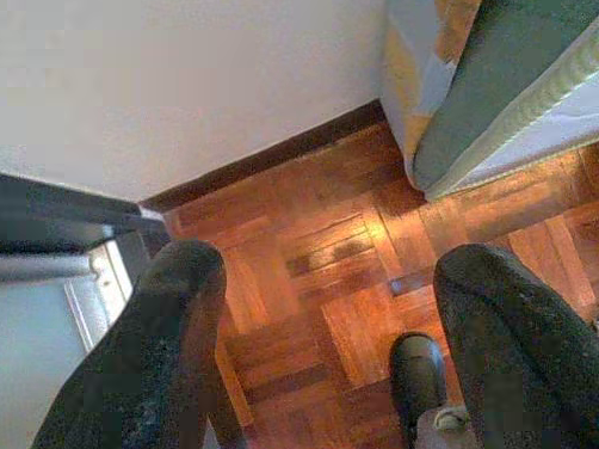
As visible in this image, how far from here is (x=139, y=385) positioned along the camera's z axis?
0.060 metres

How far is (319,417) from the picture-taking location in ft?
2.255

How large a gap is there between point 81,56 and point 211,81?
116 millimetres

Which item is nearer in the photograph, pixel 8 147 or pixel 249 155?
pixel 8 147

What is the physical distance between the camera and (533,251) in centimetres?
65.3

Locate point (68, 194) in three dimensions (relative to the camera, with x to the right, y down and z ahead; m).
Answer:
(-0.233, -0.031, 0.490)

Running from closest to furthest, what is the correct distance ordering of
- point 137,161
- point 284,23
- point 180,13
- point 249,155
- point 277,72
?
point 180,13
point 284,23
point 277,72
point 137,161
point 249,155

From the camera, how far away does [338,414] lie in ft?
2.240

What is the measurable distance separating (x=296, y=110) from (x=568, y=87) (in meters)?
0.331

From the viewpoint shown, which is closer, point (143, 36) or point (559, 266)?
point (143, 36)

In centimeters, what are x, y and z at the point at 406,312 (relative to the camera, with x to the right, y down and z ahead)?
(14.8, 12.2, 67.5)

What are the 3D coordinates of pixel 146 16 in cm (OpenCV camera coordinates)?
(-8.4, -11.4, 26.9)

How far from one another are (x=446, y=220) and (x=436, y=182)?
13.6cm

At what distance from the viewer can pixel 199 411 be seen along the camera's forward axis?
7.8 cm

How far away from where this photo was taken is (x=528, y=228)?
0.655 meters

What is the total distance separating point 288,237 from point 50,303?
318 mm

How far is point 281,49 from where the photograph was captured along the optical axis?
1.223 ft

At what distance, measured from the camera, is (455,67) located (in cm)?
34.6

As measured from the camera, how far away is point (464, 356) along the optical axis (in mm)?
90

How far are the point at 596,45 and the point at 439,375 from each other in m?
0.538

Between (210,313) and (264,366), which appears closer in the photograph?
(210,313)

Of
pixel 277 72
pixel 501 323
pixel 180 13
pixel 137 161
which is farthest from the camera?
pixel 137 161

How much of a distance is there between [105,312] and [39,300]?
0.093 m
